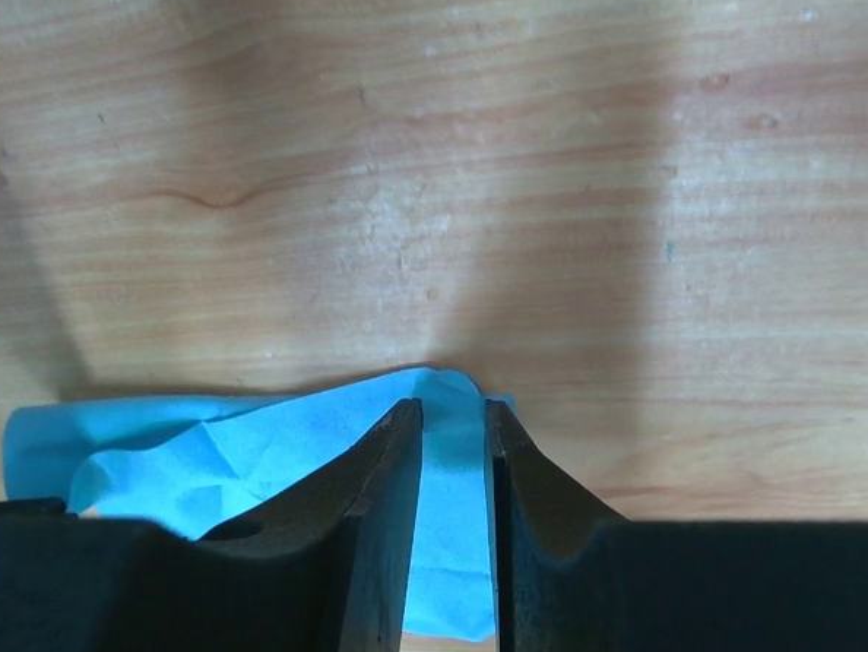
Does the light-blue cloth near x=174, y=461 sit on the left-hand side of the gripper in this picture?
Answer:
yes
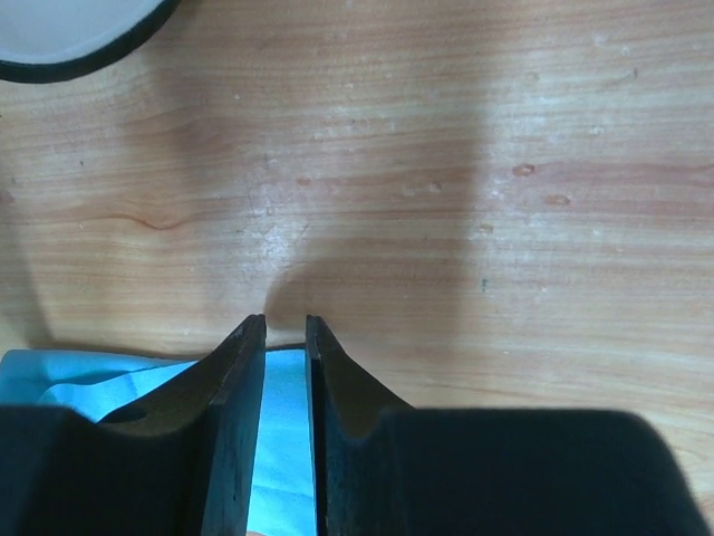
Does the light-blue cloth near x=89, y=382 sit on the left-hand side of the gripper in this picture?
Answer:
yes
